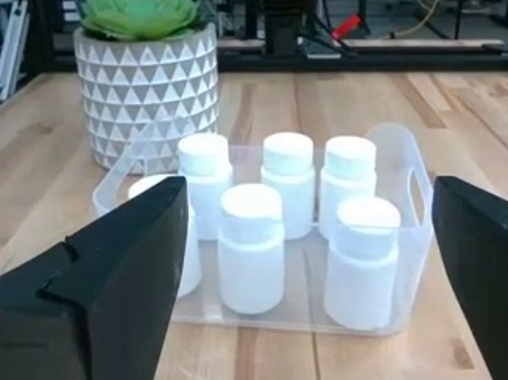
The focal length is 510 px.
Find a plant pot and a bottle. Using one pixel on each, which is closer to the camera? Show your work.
Plant pot: at (147, 80), depth ≈ 43.3 cm
Bottle: at (251, 228), depth ≈ 25.9 cm
Depths: 25.9 < 43.3
Closer: bottle
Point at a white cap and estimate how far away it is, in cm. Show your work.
Position in the image: (289, 145)
Edges: (264, 154), (312, 154)
Apparent size = 312 - 264 = 48 px
Physical size ≈ 3.2 cm
Depth = focal length * physical size / apparent size = 510 * 3.2 / 48 = 34.0 cm
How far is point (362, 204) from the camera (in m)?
0.276
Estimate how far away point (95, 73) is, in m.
0.436
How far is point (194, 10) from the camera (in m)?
0.458
